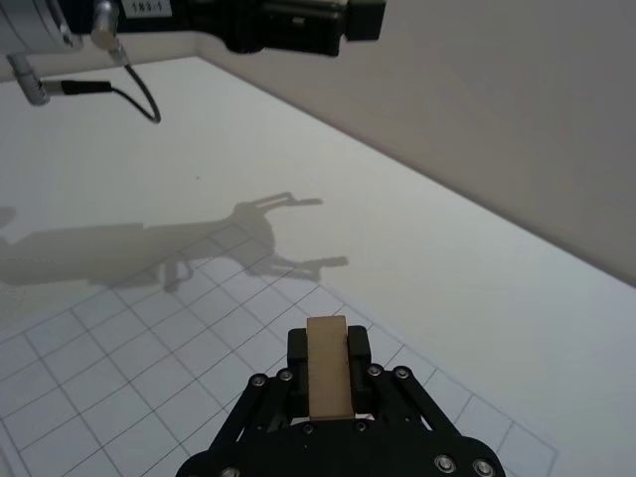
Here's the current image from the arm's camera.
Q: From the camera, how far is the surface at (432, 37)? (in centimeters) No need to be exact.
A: Close to 39cm.
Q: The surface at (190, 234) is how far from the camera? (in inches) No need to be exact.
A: Depth: 13in.
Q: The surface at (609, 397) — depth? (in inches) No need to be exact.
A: Somewhere near 11in.
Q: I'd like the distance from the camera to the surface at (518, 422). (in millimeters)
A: About 249mm from the camera.
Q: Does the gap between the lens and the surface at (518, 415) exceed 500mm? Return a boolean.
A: False
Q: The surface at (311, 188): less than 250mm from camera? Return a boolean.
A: False
